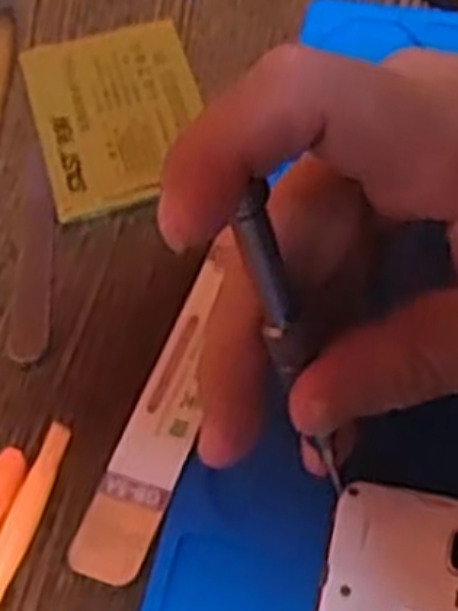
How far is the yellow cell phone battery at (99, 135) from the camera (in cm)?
35.4
